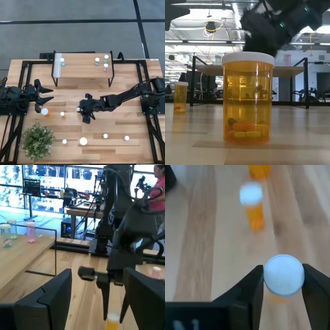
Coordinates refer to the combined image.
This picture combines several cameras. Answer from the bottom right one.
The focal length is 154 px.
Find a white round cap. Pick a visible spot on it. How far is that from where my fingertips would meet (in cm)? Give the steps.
Where the fingertips would meet: pixel (281, 271), depth: about 10.9 cm
White round cap: pixel (284, 274), depth: about 9.4 cm
Ahead = object depth - fingertip depth = 9.4 - 10.9 = -1.5 cm
Right of the fingertips: about 0.0 cm
Down from the fingertips: about -0.1 cm
Total distance = sqrt(ahead^2 + right^2 + down^2) = sqrt((-1.5)^2 + 0.0^2 + (-0.1)^2) = 1.5 cm
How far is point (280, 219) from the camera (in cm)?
23.2
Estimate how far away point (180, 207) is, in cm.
25.9
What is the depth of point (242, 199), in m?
0.176
